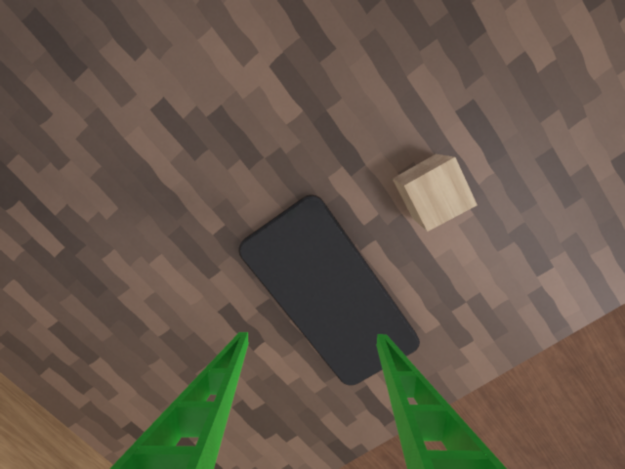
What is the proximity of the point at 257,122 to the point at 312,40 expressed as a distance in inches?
2.29

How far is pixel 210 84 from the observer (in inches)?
8.26

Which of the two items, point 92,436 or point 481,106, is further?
point 92,436

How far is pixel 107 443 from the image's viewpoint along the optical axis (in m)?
0.291

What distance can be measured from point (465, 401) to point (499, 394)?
140mm

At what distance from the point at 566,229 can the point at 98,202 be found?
0.323 m

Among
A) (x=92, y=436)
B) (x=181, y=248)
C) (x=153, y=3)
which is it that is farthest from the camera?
(x=92, y=436)

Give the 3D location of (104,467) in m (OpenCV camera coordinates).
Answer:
(-0.272, 0.304, 0.442)

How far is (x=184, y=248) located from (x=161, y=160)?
0.062 m

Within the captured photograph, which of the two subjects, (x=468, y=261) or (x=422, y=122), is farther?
(x=468, y=261)

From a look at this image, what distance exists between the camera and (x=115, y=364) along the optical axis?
269mm

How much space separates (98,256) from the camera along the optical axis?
24.3 cm

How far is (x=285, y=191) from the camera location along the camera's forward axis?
0.228 meters

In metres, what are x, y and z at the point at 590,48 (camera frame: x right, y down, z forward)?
(0.166, -0.111, 0.202)

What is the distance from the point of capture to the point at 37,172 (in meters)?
0.226

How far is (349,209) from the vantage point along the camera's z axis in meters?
0.231

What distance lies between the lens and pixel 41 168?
0.226 m
